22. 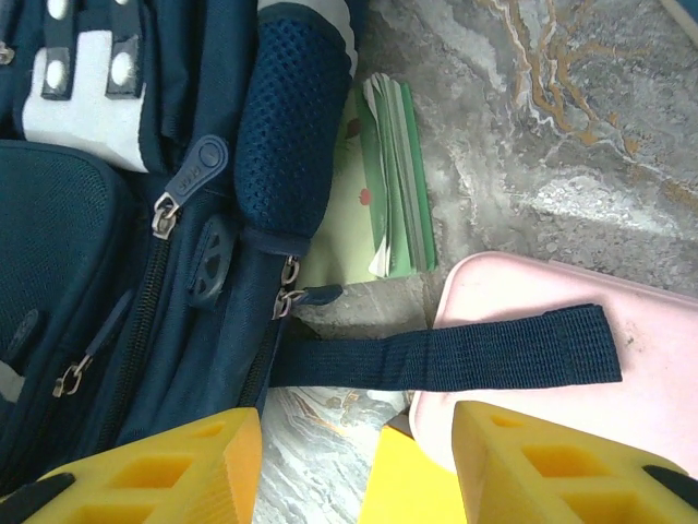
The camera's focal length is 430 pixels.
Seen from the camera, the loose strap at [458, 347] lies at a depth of 15.9 centimetres.
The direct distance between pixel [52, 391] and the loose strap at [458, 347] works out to 16.6 centimetres.
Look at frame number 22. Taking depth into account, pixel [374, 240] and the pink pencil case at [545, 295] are 7.9 centimetres apart.
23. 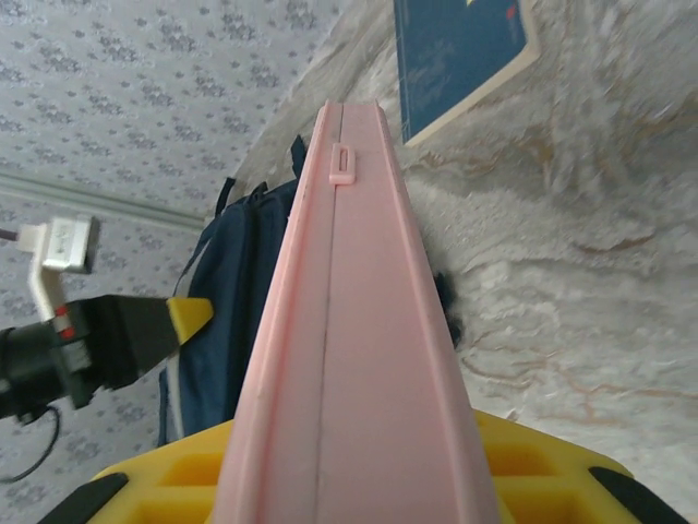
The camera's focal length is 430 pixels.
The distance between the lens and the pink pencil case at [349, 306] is 7.2 centimetres.
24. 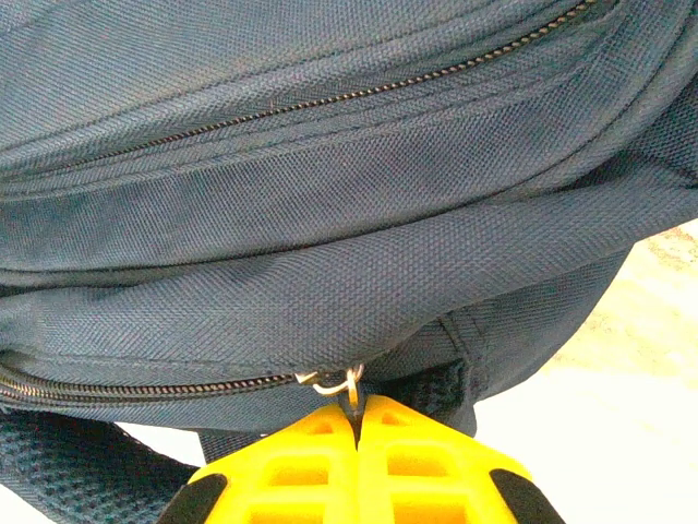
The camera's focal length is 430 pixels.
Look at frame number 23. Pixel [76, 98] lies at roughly 65.4 centimetres from the camera.
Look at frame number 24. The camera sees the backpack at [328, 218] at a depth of 8.5 centimetres.
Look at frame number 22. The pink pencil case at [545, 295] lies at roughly 14.6 centimetres from the camera.
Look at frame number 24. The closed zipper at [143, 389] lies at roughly 10.0 centimetres from the camera.
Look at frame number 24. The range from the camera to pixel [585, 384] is 16.3 centimetres.
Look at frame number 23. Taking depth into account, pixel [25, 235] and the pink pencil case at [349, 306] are 28.0 centimetres apart.
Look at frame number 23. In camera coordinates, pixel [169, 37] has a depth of 58.0 centimetres.
